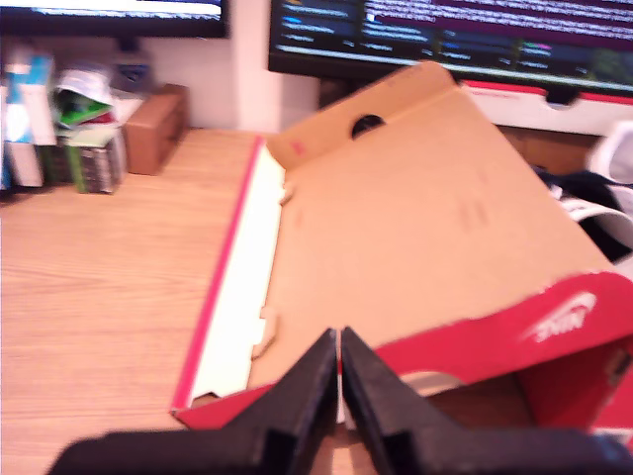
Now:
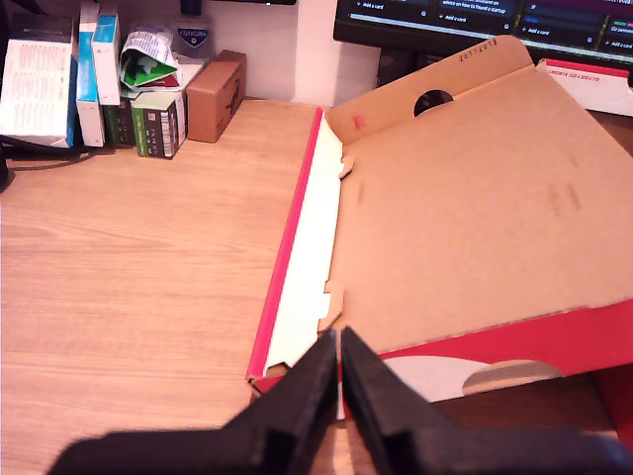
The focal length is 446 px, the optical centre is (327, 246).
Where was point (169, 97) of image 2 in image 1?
[107, 134]
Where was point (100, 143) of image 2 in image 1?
[37, 183]
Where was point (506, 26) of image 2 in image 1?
[430, 52]
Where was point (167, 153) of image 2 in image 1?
[107, 189]
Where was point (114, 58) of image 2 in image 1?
[47, 100]
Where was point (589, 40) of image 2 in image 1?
[507, 62]
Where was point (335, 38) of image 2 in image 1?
[270, 69]
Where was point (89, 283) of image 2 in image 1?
[21, 325]
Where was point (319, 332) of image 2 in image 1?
[252, 358]
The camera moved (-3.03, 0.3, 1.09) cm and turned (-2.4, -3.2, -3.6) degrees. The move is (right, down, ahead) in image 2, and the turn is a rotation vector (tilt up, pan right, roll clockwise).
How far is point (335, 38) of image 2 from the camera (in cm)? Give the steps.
Match in image 1: (270, 69)
Lens distortion: small
Corrected for the turn = (270, 69) rotated by (2.4, 3.2, 3.6) degrees = (306, 45)
Disparity in x = 306 - 335 = -29 px
Pixels from centre = 306 - 327 = -21 px
Depth = (focal length * move right - pixels from centre * move ahead) / disparity = (446 * (-3.03) - (-21) * 1.09) / (-29) = (-1351.38 - (-22.89)) / (-29) = -1328.49 / (-29) = 45.8 cm
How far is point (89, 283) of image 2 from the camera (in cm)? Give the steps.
Match in image 1: (21, 325)
Lens distortion: small
Corrected for the turn = (21, 325) rotated by (2.4, 3.2, 3.6) degrees = (54, 286)
Disparity in x = 54 - 89 = -35 px
Pixels from centre = 54 - 327 = -273 px
Depth = (focal length * move right - pixels from centre * move ahead) / disparity = (446 * (-3.03) - (-273) * 1.09) / (-35) = (-1351.38 - (-297.57)) / (-35) = -1053.81 / (-35) = 30.1 cm
